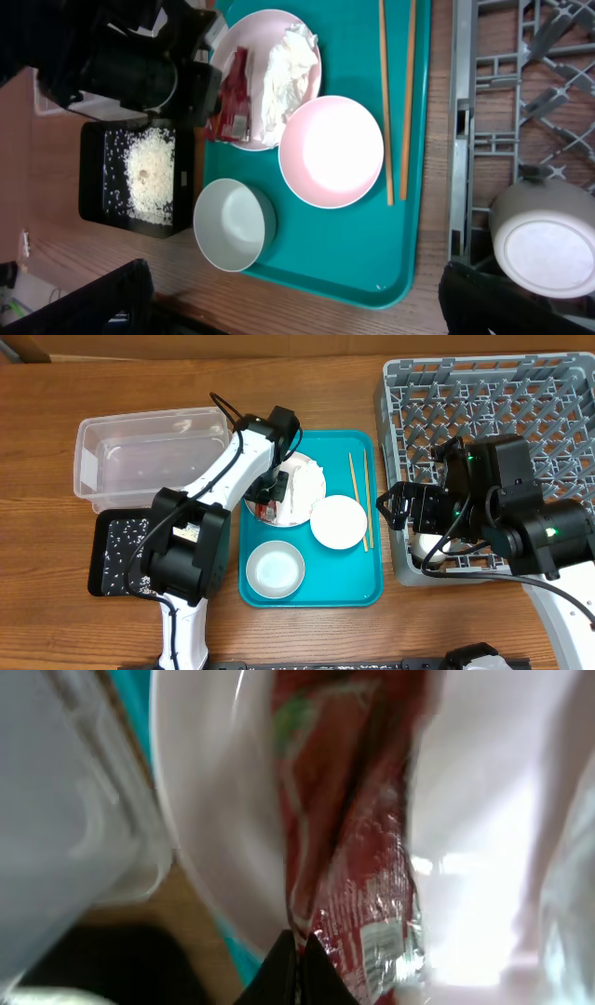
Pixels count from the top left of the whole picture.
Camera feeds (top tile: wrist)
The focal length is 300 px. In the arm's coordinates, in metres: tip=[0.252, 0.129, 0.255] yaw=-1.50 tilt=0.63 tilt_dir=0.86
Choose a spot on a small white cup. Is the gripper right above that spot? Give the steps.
Small white cup: at (545, 247)
Going straight down, the gripper lands at: (405, 199)
Error right in the picture ≈ 0.095 m
Error up in the picture ≈ -0.014 m
Picture right, in the arm's axes = (cos(yaw), sin(yaw)) = (cos(-1.50), sin(-1.50)) = (0.071, -0.997)
Picture up, in the arm's axes = (-sin(yaw), cos(yaw)) = (0.997, 0.071)
Move = error right × picture right + error up × picture up = 0.095 × (0.071, -0.997) + (-0.014) × (0.997, 0.071) = (-0.007, -0.096) m
Goal = tip + move = (0.252, 0.129) + (-0.007, -0.096) = (0.245, 0.033) m
Distance to move = √((-0.007)² + (-0.096)²) = 0.096 m
Lined up (within 0.02 m)? 0.096 ≥ 0.02, so no
